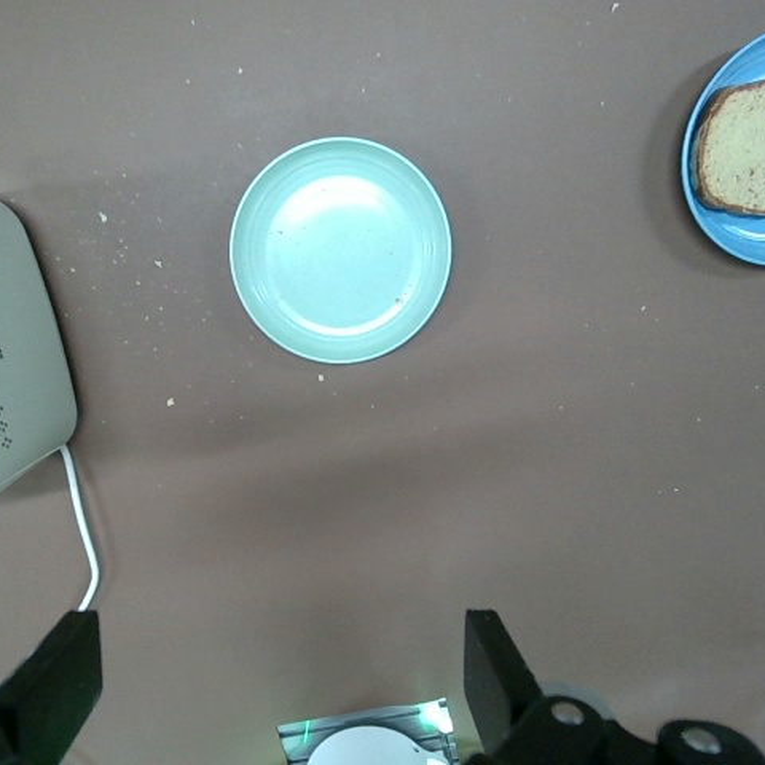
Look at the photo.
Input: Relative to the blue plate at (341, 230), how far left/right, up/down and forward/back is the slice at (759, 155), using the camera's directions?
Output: 0.357 m right / 0.055 m up / 0.041 m back
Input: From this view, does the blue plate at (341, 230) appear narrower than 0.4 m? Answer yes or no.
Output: yes
